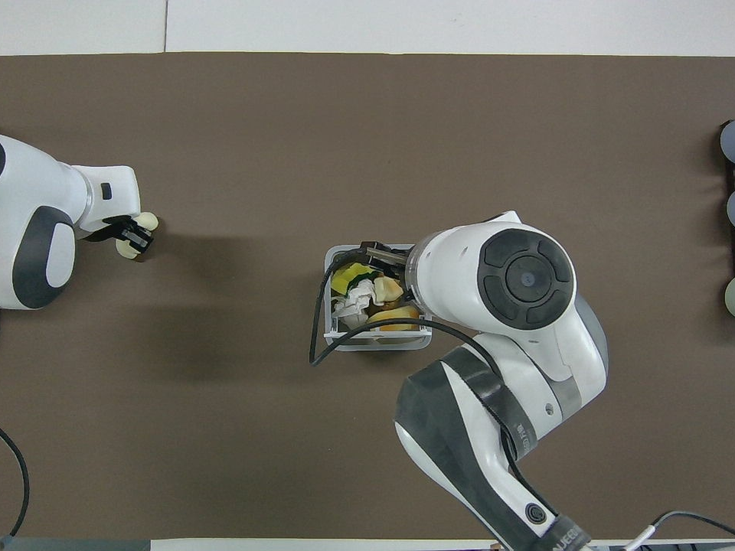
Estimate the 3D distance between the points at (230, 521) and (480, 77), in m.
0.83
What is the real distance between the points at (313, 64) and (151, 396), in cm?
60.6
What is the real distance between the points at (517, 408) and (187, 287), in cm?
63.0
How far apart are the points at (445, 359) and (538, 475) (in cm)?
49.6
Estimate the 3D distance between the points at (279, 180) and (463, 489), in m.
0.63
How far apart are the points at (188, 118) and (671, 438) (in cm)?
94.4
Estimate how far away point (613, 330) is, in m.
0.84
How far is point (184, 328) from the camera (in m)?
0.85
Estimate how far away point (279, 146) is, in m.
0.88
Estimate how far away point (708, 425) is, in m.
0.83
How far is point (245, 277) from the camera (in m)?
0.85
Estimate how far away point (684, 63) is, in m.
0.89
